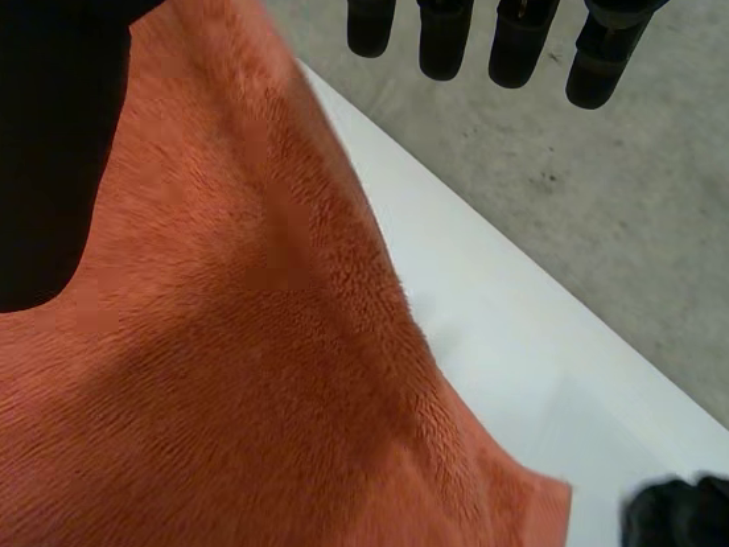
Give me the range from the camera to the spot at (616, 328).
0.536 m.

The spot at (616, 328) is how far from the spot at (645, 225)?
0.107 m.

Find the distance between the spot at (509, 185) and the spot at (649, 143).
0.135 m.

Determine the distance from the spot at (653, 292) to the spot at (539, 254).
0.112 m.

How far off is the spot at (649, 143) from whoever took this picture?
0.487 m.

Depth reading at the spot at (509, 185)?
0.560 m.

